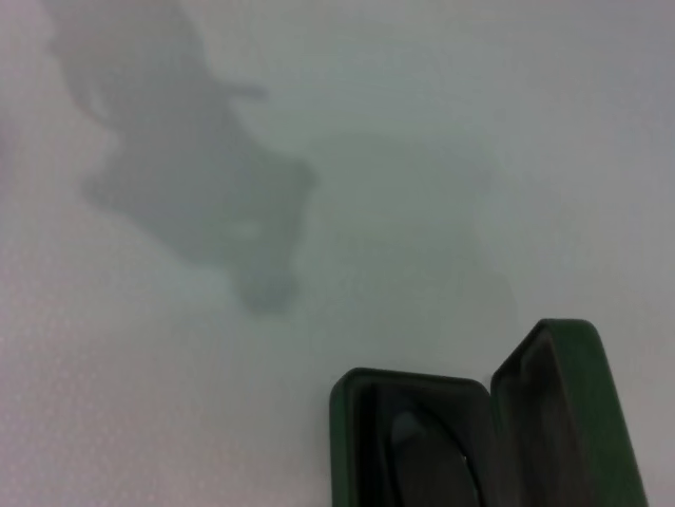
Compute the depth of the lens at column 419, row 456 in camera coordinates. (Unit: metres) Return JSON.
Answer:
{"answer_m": 0.201}
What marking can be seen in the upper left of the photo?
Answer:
There is a grey, irregularly shaped shadow there.
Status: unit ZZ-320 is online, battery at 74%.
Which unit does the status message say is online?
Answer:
The unit that is online is ZZ-320.
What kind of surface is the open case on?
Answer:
It is on a plain, pale surface.
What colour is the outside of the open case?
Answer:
The outside of the case is dark green.
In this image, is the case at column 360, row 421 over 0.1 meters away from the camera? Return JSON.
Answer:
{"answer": true}
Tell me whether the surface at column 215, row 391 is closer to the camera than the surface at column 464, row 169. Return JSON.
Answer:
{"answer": true}
